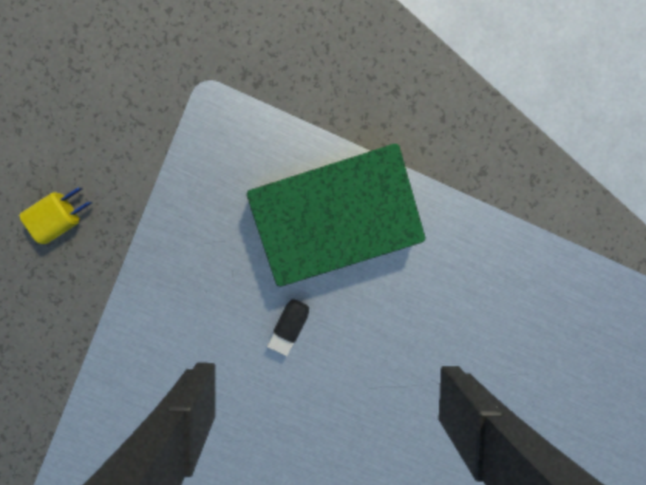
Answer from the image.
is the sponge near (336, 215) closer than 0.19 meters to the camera Nope.
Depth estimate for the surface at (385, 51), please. Approximately 0.312 meters.
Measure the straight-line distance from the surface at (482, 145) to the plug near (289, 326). Approximately 0.205 meters.
